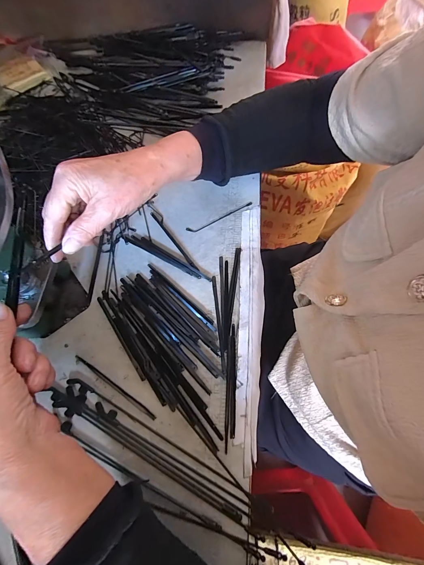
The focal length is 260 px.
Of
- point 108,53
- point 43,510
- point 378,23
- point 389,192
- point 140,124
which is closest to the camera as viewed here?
point 43,510

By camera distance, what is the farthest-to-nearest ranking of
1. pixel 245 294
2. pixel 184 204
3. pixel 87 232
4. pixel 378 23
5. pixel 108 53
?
pixel 378 23 → pixel 108 53 → pixel 184 204 → pixel 245 294 → pixel 87 232

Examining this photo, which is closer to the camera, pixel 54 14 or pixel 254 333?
pixel 254 333

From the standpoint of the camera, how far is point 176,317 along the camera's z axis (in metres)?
0.26

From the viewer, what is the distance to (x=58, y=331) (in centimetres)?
26.8

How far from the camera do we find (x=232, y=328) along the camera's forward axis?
10.11 inches

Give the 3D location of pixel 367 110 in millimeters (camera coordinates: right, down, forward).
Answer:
(136, -150, 222)

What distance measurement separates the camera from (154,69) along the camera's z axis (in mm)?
399

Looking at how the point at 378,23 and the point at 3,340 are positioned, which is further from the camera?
the point at 378,23

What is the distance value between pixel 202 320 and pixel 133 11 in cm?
55.6

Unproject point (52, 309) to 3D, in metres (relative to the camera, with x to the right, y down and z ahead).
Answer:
(-0.170, 0.029, 0.273)

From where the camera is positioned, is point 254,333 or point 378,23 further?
point 378,23

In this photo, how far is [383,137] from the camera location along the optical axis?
228 mm

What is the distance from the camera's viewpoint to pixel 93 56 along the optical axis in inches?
16.92

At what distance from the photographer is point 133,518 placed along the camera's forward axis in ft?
0.50

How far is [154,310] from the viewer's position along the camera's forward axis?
26.5cm

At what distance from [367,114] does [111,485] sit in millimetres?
355

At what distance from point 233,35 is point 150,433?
0.61 m

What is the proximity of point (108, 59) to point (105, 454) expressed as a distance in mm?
555

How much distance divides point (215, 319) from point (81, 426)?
15.6 centimetres

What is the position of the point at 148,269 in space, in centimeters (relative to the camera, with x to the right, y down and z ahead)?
(-7.1, -1.5, 28.8)

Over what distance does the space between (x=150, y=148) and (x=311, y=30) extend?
79.3 cm

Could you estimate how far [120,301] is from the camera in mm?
273
